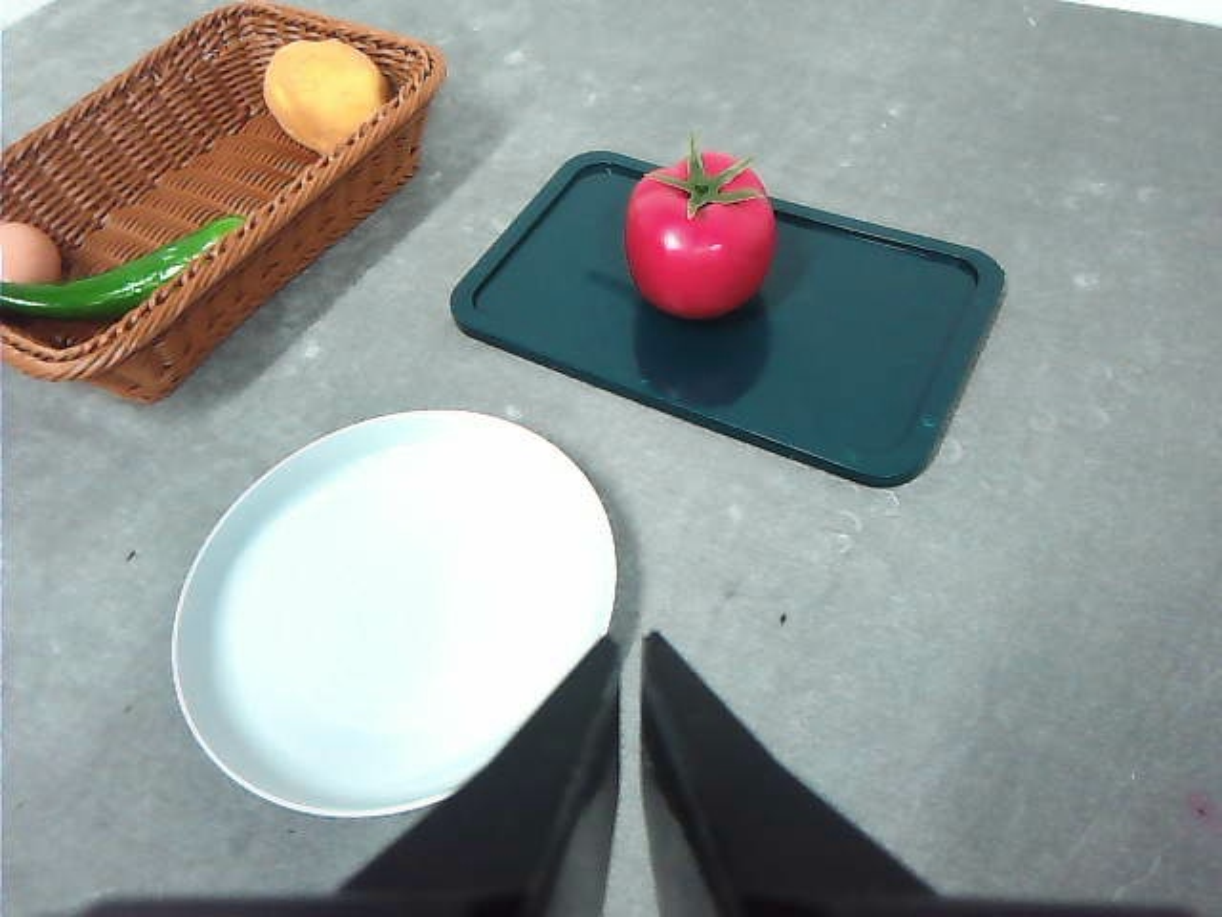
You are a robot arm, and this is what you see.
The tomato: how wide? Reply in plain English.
Somewhere near 7.4 cm.
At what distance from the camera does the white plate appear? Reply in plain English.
The camera is 37.3 cm from the white plate.
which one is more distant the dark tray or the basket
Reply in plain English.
I'd go with the basket.
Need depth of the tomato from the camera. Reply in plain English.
I'd say 40.5 cm.
